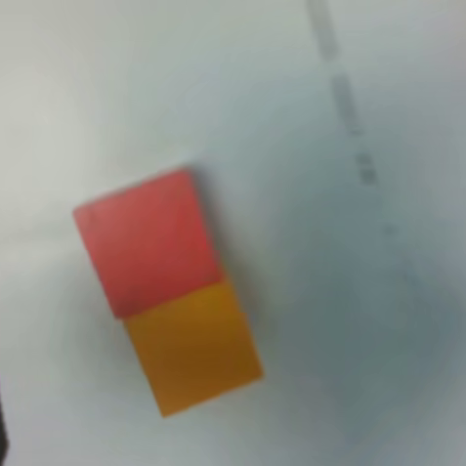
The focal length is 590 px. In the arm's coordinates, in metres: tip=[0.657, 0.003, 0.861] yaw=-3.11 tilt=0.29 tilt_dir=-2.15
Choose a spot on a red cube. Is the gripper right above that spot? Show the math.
Red cube: at (150, 239)
Spot straight below the gripper: (191, 293)
Offset right in the image ≈ -0.013 m
Offset up in the image ≈ 0.018 m
Image right, in the arm's axes = (cos(yaw), sin(yaw)) = (cos(-3.11), sin(-3.11)) = (-1.000, -0.032)
Image up, in the arm's axes = (-sin(yaw), cos(yaw)) = (0.032, -1.000)
Move = offset right * image right + offset up * image up = -0.013 * (-1.000, -0.032) + 0.018 * (0.032, -1.000) = (0.014, -0.018) m
New position = tip + move = (0.657, 0.003) + (0.014, -0.018) = (0.671, -0.015) m
Length of the move = sqrt(0.014^2 + (-0.018)^2) = 0.023 m
Lined up (within 0.02 m)? 0.023 >= 0.02, so no
